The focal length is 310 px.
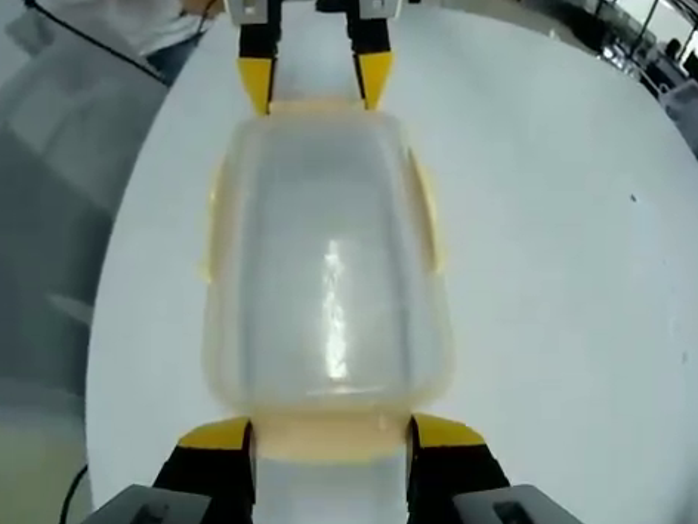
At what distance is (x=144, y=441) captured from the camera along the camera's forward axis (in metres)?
0.164

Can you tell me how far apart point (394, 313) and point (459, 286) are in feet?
0.215

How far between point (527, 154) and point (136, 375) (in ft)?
1.366

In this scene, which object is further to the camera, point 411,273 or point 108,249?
point 108,249

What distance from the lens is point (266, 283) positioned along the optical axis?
0.189m

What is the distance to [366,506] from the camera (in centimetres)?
15.7

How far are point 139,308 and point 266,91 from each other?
0.186 m

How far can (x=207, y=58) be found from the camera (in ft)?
1.149

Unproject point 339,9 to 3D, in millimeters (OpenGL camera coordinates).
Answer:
(-8, 440, -416)

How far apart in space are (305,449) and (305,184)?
0.172 meters

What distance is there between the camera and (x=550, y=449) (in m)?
0.170

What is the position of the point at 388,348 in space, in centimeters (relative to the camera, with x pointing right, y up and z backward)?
(2.3, -5.0, -17.7)

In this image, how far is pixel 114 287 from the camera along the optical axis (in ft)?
0.686

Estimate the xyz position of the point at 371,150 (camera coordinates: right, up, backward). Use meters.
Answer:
(0.019, 0.087, -0.233)

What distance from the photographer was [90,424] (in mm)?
162

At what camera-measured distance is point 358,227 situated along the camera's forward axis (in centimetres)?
20.6

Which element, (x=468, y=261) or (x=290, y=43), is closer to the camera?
(x=468, y=261)

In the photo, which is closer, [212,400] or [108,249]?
[212,400]

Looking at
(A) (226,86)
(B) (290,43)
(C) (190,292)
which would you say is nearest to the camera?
(C) (190,292)

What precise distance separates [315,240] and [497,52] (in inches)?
18.67

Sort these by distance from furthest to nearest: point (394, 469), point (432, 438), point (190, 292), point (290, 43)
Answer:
point (290, 43), point (190, 292), point (394, 469), point (432, 438)

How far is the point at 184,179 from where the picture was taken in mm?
253

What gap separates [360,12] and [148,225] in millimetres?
235
